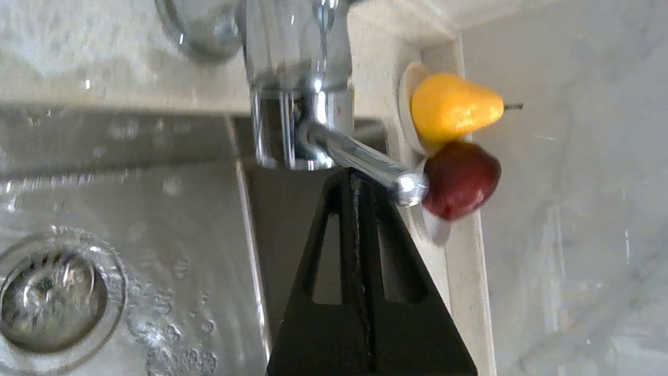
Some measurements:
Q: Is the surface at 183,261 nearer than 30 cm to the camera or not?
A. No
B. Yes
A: A.
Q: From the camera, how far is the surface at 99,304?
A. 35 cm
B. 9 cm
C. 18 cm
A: A.
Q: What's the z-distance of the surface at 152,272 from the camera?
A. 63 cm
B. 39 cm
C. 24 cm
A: B.
